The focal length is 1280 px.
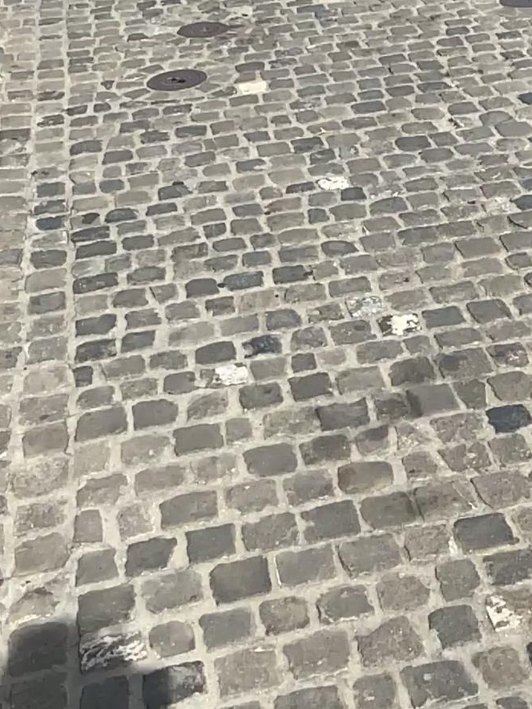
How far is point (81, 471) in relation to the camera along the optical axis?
2508 millimetres

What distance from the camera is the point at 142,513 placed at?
239 centimetres

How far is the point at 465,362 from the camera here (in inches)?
105

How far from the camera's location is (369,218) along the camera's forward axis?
10.8ft

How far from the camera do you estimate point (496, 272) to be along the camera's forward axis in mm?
2975

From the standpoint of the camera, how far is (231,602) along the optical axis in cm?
216

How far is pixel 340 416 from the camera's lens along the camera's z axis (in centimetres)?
256

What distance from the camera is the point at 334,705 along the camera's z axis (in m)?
1.95

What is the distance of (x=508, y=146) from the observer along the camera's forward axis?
141 inches
